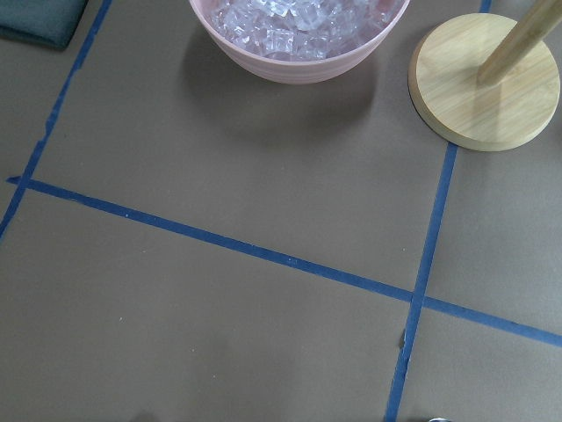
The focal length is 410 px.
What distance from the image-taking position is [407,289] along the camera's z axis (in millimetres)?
379

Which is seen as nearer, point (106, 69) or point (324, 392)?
point (324, 392)

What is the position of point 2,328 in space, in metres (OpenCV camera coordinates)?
(-0.261, 0.111, 0.377)

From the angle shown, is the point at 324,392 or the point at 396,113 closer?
the point at 324,392

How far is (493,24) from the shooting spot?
16.87 inches

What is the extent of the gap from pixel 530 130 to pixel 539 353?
0.696 feet

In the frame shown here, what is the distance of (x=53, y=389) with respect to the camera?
0.364 meters

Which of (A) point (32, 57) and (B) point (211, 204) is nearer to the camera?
(B) point (211, 204)

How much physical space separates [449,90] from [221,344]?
333 mm

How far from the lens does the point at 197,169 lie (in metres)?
0.408

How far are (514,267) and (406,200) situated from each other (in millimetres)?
117

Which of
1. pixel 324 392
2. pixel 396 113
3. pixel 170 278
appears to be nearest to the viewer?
pixel 324 392

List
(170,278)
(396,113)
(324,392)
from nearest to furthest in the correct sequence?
(324,392)
(170,278)
(396,113)

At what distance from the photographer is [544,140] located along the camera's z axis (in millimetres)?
408

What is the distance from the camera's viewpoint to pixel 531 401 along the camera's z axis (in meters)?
0.356

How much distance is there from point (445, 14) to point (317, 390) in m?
0.409

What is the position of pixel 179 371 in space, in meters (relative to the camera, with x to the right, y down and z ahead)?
(-0.092, 0.146, 0.366)

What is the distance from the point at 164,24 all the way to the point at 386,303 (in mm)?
374

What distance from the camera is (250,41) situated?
0.383 m

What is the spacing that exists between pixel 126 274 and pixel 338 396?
0.224m

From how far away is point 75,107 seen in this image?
425 millimetres

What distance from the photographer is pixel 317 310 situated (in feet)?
1.233

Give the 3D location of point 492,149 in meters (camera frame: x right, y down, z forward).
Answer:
(0.209, -0.060, 0.404)
